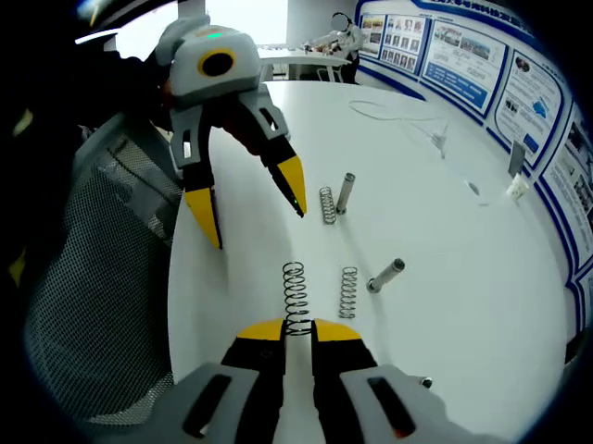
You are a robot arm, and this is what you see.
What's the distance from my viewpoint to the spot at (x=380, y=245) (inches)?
About 8.8 in.
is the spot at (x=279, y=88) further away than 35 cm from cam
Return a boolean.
True
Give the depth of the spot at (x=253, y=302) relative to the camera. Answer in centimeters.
About 17.8 cm.
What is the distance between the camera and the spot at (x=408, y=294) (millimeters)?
About 188 mm.
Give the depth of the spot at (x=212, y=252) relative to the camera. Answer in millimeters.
About 206 mm.
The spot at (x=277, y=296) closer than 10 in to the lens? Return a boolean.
True
